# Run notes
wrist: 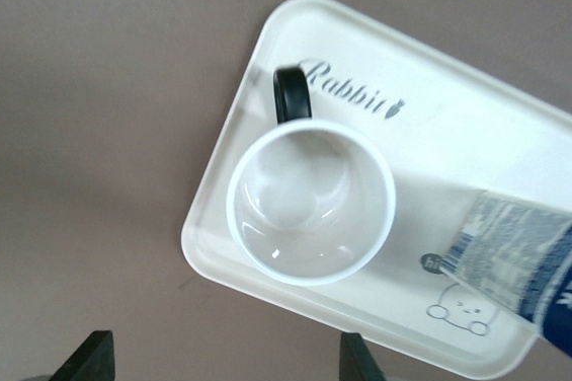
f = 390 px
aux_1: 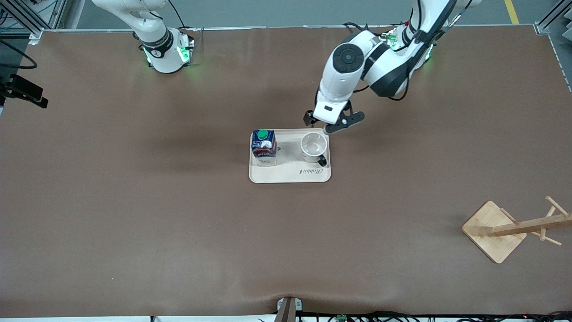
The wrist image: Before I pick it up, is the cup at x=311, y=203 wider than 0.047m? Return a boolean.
True
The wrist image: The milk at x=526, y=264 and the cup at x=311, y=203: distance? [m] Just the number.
0.144
